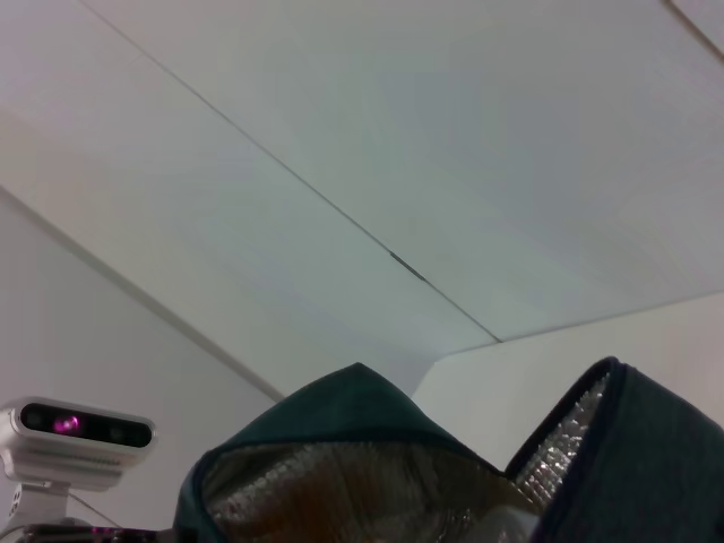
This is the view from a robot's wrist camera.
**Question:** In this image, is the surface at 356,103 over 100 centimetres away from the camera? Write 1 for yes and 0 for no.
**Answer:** 0

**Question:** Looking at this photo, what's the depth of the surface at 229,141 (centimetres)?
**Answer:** 63.1

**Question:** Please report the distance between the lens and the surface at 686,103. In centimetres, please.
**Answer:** 36.8

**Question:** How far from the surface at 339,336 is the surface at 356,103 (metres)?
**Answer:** 0.446

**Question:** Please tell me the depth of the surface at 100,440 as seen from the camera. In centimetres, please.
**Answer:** 39.3

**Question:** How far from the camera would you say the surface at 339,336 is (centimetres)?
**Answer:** 88.7

